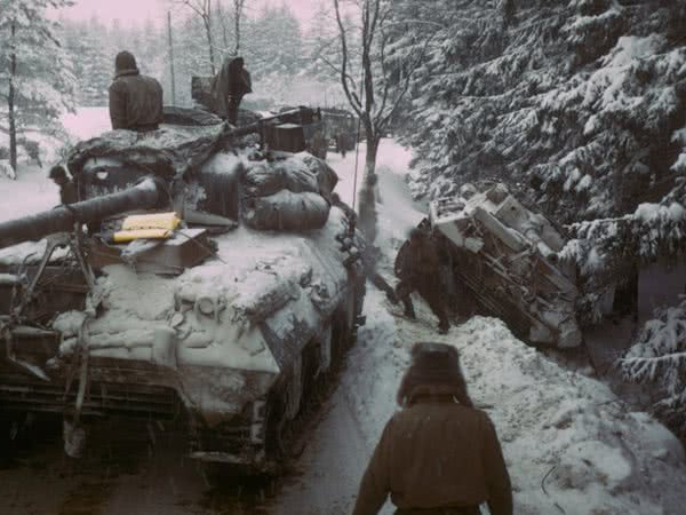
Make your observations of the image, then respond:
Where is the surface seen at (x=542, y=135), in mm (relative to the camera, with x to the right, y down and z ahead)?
(3765, -2299, 12721)

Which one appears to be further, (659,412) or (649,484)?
(659,412)

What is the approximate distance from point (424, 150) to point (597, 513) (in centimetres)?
1729

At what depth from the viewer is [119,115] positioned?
7725mm

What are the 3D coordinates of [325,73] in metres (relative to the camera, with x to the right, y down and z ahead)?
(-1.07, -11.00, 40.31)

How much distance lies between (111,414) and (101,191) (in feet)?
9.33

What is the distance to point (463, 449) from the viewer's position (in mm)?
2859

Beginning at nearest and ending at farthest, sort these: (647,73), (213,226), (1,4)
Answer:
(213,226)
(647,73)
(1,4)

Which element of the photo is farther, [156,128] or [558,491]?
[156,128]

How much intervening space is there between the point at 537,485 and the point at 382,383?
284 centimetres

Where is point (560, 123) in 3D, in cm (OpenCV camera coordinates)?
(366, -226, 1133)

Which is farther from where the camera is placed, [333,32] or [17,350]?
[333,32]

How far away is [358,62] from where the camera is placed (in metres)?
32.9

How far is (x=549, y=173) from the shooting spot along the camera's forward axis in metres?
11.3

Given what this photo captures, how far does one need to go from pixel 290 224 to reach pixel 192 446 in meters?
2.94

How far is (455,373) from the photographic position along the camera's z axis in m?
2.99

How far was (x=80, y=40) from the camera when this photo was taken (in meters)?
48.1

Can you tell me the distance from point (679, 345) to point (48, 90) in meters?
23.5

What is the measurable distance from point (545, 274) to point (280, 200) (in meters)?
4.45

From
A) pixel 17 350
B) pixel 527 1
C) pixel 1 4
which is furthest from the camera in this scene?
pixel 1 4

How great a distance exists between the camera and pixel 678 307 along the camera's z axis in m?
8.08

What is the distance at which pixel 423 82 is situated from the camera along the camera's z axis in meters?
21.7

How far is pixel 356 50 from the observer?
25707 millimetres
